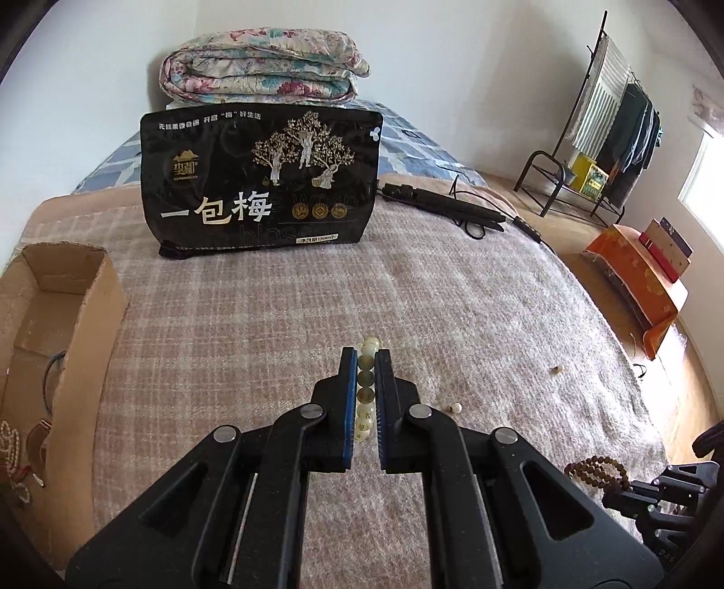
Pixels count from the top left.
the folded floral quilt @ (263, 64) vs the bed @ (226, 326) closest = bed
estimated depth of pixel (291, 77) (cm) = 74.4
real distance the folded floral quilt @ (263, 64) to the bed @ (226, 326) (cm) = 92.4
